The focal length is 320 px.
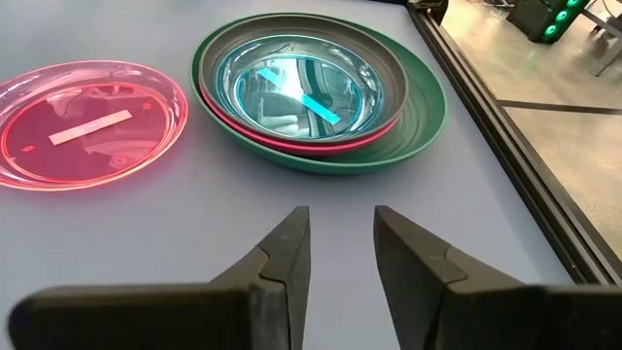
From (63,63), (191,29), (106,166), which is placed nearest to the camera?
(106,166)

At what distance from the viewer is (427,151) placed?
328 mm

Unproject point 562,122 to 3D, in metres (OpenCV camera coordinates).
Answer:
(1.524, -0.312, 1.872)

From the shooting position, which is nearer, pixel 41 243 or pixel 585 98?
pixel 41 243

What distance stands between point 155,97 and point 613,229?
6.113ft

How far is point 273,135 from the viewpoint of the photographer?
0.840 feet

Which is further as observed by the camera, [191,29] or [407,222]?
[191,29]

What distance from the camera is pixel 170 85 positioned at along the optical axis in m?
0.301

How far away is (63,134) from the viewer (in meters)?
0.258

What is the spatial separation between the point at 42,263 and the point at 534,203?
39.6 centimetres

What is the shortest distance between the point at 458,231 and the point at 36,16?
51.6 centimetres

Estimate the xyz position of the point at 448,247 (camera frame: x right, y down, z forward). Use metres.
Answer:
(0.033, 0.017, 0.075)

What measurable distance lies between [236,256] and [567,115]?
2421 millimetres

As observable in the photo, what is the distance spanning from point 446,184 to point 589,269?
0.407 feet

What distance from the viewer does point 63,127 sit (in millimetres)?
262

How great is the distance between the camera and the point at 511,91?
202.9 cm

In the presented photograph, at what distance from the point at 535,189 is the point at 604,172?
1.886 m

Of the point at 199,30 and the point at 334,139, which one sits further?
the point at 199,30

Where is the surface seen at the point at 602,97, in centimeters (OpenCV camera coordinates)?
(201.8, -53.0, 214.6)

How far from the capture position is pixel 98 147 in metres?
0.256

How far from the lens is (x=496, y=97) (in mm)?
1962

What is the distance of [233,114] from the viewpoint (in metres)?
0.279

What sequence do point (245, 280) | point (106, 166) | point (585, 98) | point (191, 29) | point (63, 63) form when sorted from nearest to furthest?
point (245, 280), point (106, 166), point (63, 63), point (191, 29), point (585, 98)
